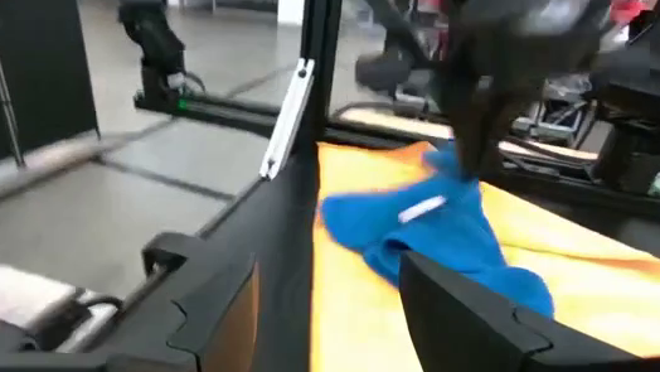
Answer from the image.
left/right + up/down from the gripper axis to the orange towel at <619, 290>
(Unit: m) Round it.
Shift 0.22 m right and 0.10 m down.
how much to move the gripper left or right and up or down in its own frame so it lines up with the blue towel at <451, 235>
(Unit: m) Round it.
Move 0.11 m right and 0.07 m down.
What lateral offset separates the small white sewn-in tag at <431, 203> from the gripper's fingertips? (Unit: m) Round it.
That's 0.10 m right.
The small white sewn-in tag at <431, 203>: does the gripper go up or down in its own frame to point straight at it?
It's down.
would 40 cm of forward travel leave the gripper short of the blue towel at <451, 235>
No.
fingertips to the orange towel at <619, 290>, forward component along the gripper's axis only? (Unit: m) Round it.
0.15 m from the fingertips.
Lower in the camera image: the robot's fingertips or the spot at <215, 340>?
In the camera image, the spot at <215, 340> appears lower than the robot's fingertips.
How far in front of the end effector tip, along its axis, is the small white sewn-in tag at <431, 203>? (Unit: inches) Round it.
8 in.
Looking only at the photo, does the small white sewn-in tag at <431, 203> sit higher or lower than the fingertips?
In the photo, the small white sewn-in tag at <431, 203> appears higher than the fingertips.
